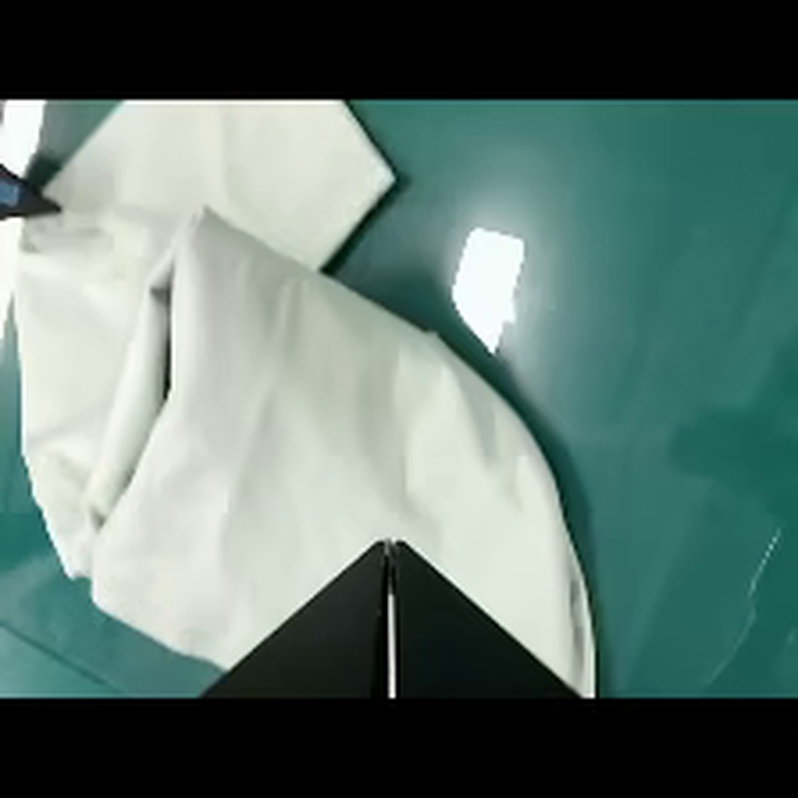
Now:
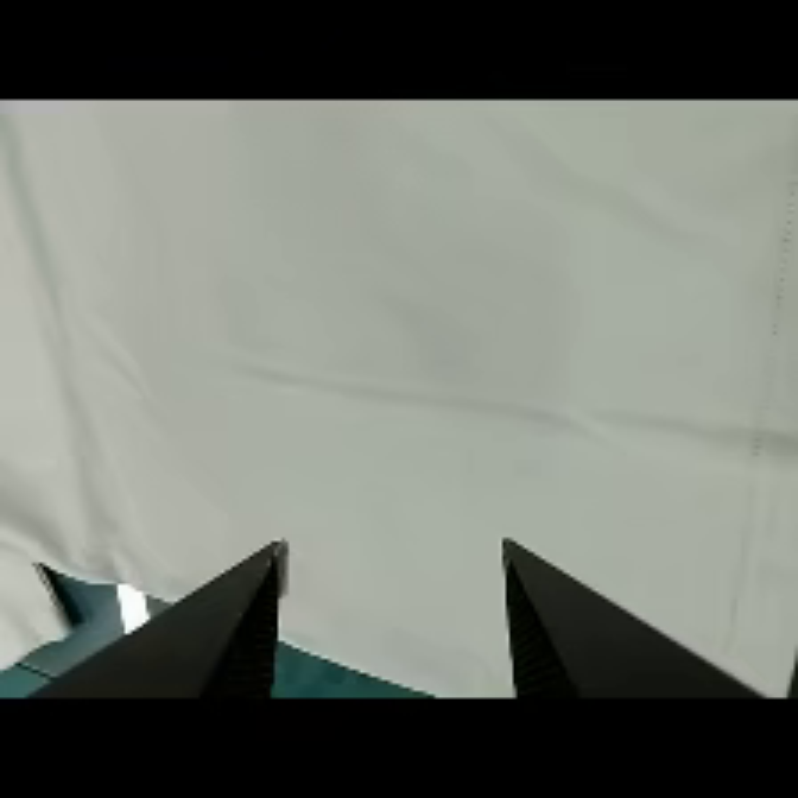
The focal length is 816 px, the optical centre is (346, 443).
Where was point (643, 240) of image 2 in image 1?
out of view
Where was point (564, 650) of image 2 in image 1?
on the gripper
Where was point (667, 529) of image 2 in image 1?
out of view
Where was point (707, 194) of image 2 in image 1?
out of view
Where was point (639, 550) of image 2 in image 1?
out of view
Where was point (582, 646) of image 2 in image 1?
on the gripper
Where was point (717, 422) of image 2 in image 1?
out of view
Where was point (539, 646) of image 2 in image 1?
on the gripper
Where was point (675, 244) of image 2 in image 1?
out of view
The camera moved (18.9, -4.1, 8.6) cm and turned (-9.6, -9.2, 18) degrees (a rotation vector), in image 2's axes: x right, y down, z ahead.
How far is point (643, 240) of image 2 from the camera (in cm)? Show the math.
Same point in image 1: out of view, so can't triangulate
Estimated depth: about 24.1 cm
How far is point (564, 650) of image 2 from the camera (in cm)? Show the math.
Same point in image 1: it moves with the camera, so can't triangulate
Estimated depth: about 13.0 cm
